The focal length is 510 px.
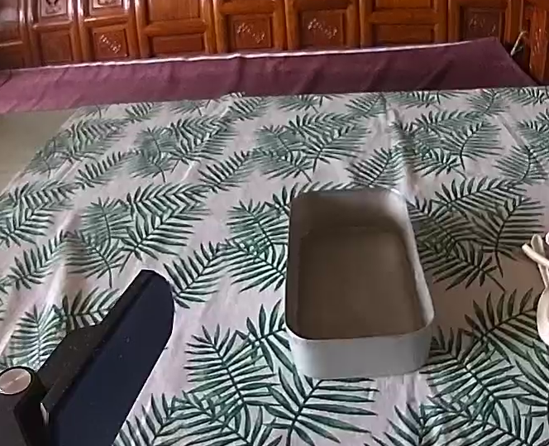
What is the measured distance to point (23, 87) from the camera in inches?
55.77

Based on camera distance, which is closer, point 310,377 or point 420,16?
point 310,377

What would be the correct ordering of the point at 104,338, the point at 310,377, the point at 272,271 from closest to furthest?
the point at 104,338
the point at 310,377
the point at 272,271

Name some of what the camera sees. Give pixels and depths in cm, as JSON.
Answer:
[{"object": "empty grey rectangular tray", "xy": [358, 282], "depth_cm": 50.3}]

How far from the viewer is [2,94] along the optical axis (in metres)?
1.383

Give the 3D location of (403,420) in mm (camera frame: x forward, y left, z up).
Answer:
(372, -93, -159)

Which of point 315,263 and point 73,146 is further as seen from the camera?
point 73,146

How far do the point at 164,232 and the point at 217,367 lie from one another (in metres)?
0.217

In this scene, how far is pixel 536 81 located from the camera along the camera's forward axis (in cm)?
112.5

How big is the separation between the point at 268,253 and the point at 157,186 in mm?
218

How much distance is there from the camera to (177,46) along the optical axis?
1.499 metres

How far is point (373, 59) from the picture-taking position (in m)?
1.297

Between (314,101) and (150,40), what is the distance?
0.876m

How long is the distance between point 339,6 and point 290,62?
241mm

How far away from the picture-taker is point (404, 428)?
14.47 inches

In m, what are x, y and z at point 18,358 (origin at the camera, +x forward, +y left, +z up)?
(0.457, 0.261, -0.144)

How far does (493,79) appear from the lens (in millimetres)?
1110

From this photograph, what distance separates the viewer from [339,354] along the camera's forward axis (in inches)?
15.44
